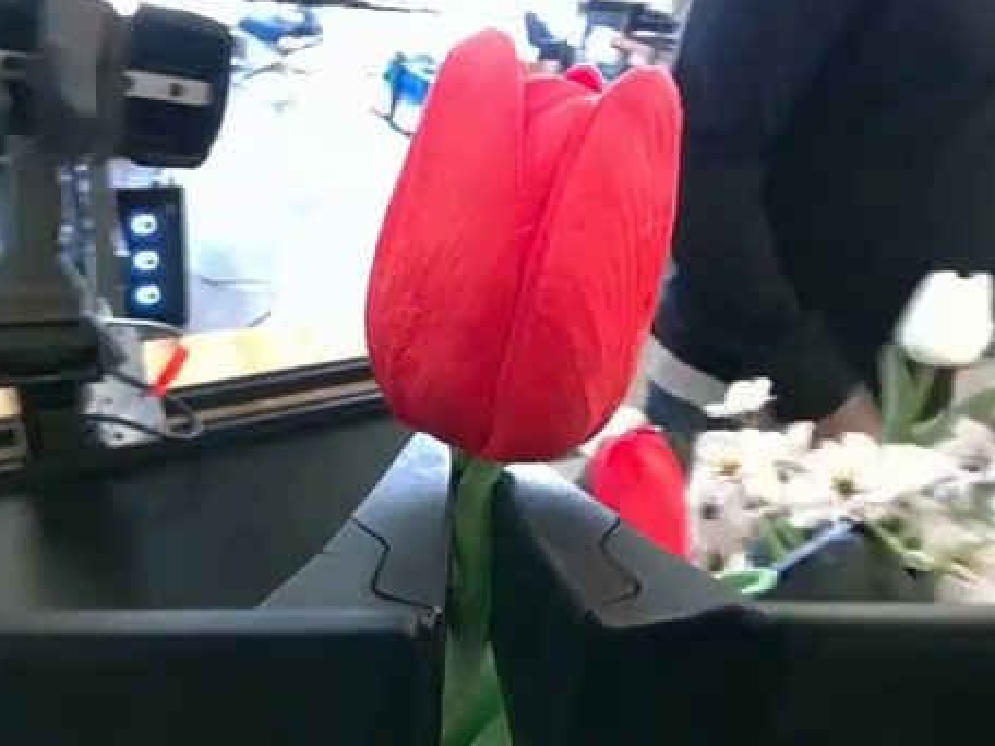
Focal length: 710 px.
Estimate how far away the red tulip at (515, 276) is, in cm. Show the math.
Physical size ≈ 4.7 cm
Edges: (474, 453), (563, 78)
Size in the image = √((563 - 474)² + (453 - 78)²) = 385 px
Distance from the camera = focal length × physical size / size in the image = 710 × 4.7 / 385 = 8.7 cm
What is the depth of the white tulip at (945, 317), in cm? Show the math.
Physical size ≈ 4.7 cm
Edges: (945, 271), (945, 367)
Size in the image = 367 - 271 = 96 px
Distance from the camera = focal length × physical size / size in the image = 710 × 4.7 / 96 = 34.8 cm
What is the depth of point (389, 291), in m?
0.09
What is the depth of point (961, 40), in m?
0.51
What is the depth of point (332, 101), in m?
4.87
